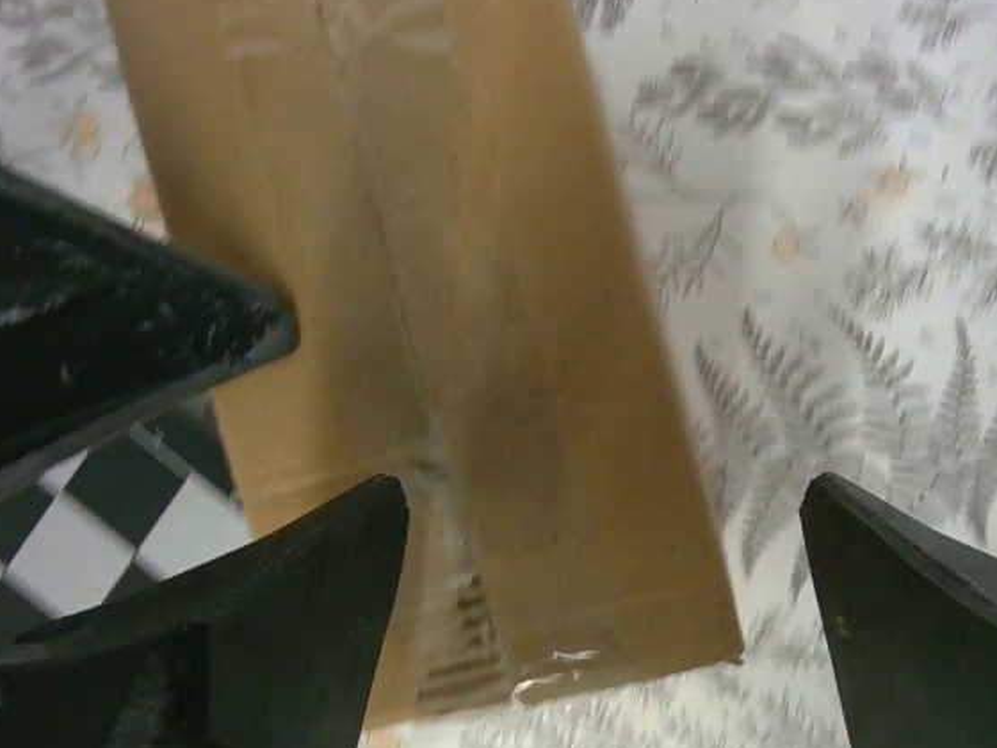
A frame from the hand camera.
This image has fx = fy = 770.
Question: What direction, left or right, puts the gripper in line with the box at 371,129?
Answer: left

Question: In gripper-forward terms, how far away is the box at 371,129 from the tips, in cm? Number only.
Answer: 6

